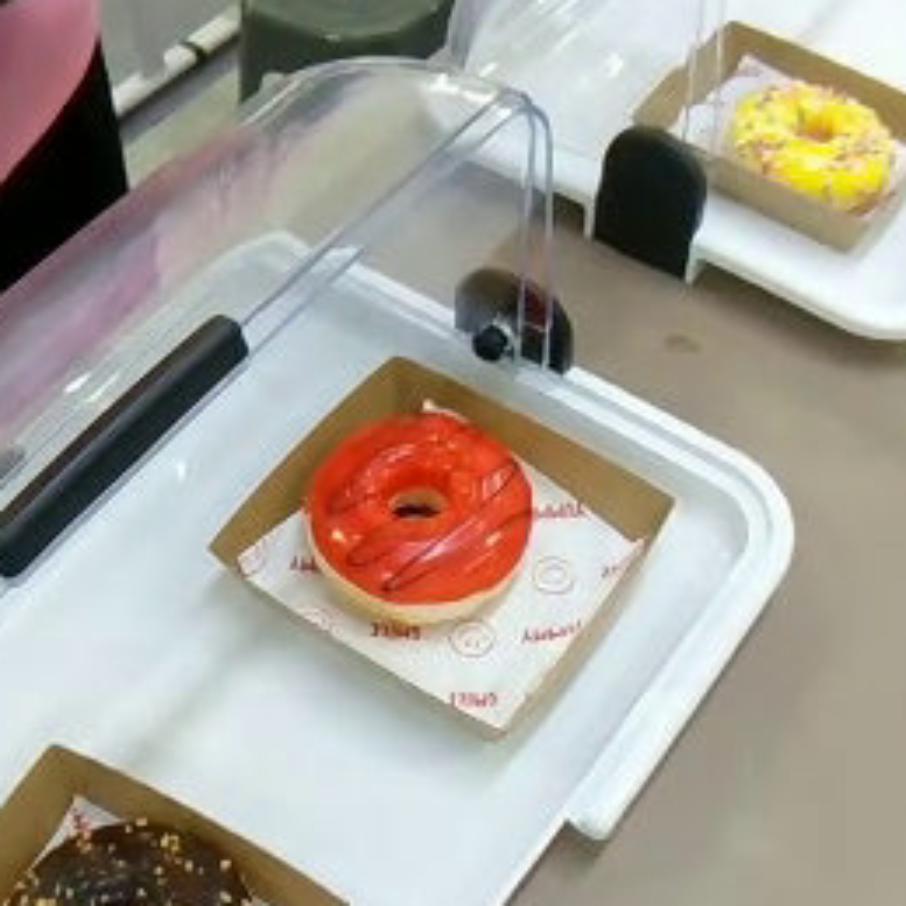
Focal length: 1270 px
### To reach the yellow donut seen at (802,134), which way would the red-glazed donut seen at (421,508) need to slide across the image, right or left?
right

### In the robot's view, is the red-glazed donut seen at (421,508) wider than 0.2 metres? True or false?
False

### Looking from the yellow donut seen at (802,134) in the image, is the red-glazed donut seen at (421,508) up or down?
down

